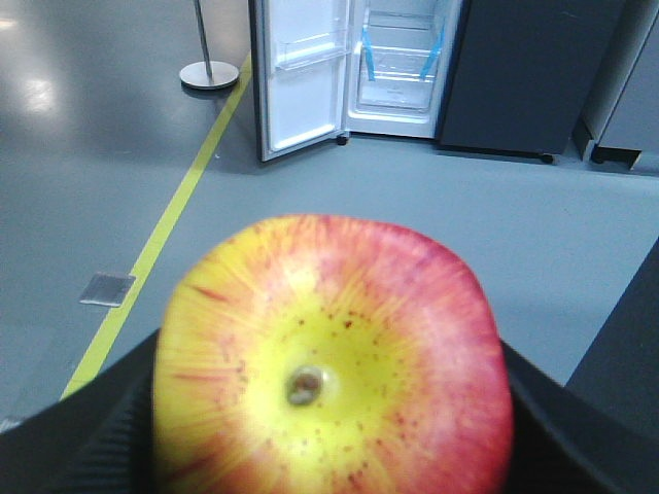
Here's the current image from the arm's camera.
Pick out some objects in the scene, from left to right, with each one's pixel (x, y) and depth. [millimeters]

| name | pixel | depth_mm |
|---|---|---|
| metal stand | [207, 74] | 2482 |
| open refrigerator | [323, 69] | 1818 |
| dark gray cabinet | [523, 74] | 1829 |

